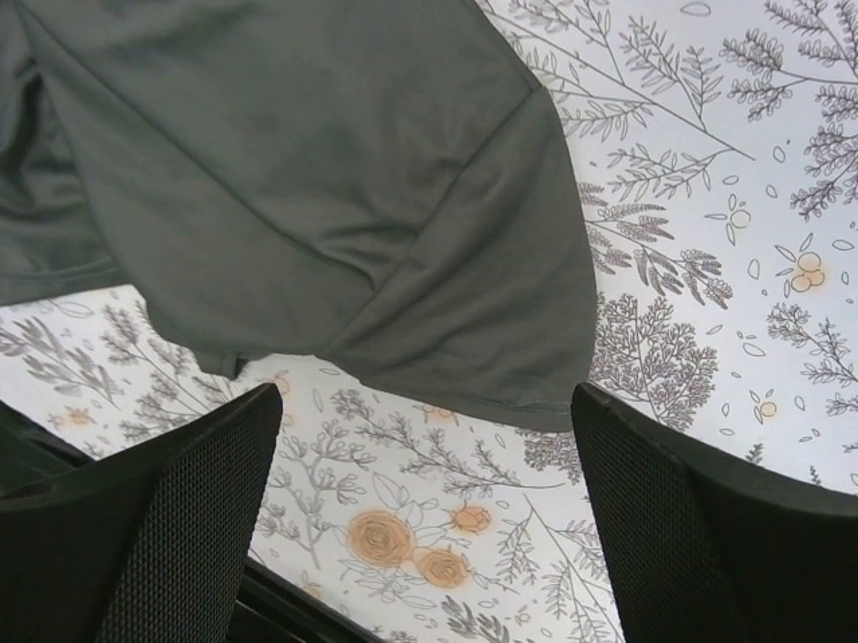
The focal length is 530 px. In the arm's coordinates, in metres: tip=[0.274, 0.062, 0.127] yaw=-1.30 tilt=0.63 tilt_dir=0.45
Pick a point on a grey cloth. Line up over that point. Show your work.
Grey cloth: at (331, 180)
Spot straight below the gripper: (453, 320)
Error right in the picture ~ -0.050 m
Error up in the picture ~ 0.060 m
Picture right, in the arm's axes = (cos(yaw), sin(yaw)) = (cos(-1.30), sin(-1.30)) = (0.267, -0.964)
Picture up, in the arm's axes = (-sin(yaw), cos(yaw)) = (0.964, 0.267)
Move = error right * picture right + error up * picture up = -0.050 * (0.267, -0.964) + 0.060 * (0.964, 0.267) = (0.044, 0.064) m
Target = tip + move = (0.274, 0.062) + (0.044, 0.064) = (0.318, 0.126) m
Length of the move = sqrt(0.044**2 + 0.064**2) = 0.078 m
Lined up before the move (within 0.02 m)? 0.078 >= 0.02, so no
